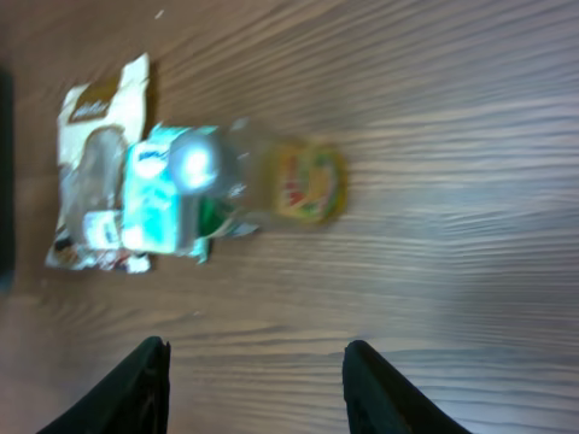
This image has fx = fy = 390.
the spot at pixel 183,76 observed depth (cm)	39.4
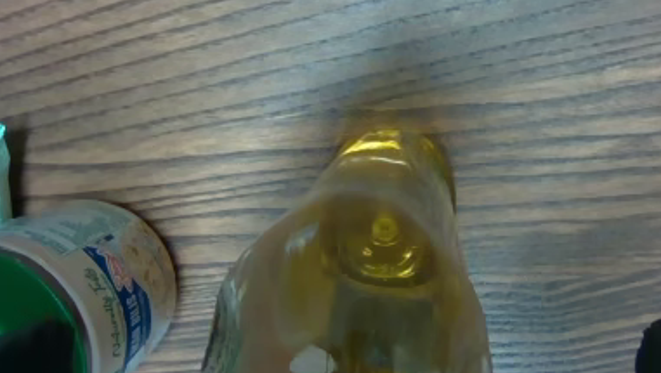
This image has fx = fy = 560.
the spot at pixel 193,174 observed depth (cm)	21.5
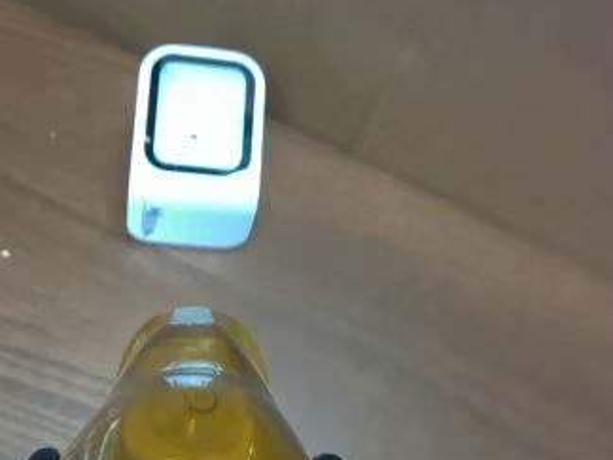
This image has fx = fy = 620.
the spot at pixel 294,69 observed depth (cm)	48.9
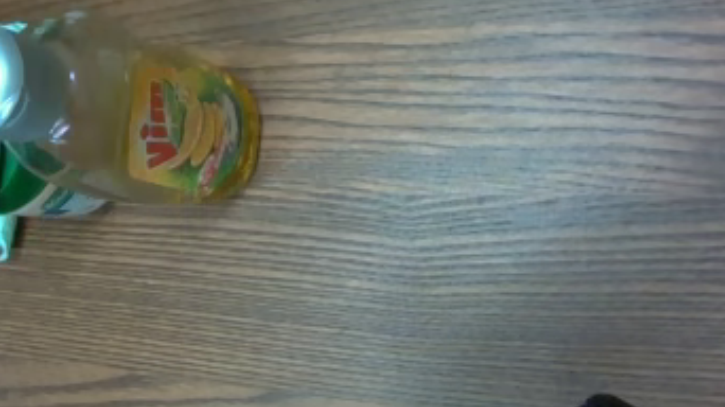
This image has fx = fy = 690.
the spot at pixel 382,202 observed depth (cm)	30.7
